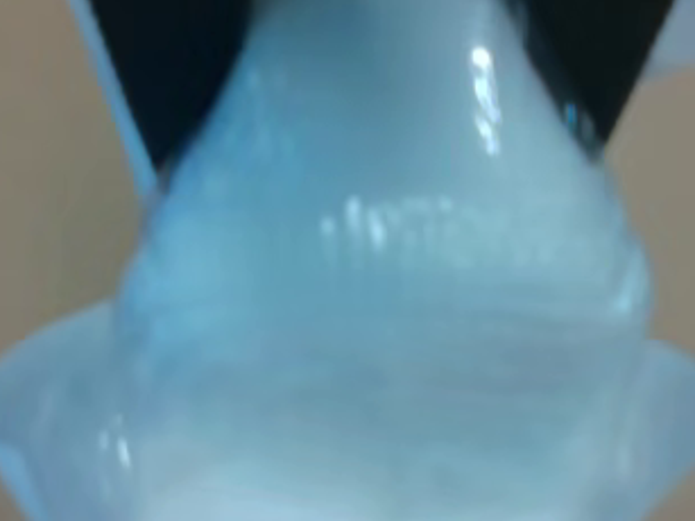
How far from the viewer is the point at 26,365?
283mm

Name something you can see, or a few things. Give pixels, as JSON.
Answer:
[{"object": "white padded packet", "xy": [361, 417]}]

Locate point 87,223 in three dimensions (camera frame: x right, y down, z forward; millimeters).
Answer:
(-56, -8, 301)

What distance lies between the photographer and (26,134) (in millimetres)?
310

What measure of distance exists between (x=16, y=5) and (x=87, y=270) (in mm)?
72

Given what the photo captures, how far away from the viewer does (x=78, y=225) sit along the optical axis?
30.1 centimetres

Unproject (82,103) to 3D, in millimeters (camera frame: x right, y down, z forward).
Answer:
(-60, -35, 315)

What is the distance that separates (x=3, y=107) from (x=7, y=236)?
0.108 ft

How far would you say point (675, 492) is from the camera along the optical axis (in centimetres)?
28.4

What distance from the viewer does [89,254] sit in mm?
298

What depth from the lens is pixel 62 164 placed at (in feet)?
1.01

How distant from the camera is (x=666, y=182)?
316 mm

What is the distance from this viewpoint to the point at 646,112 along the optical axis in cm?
32.5
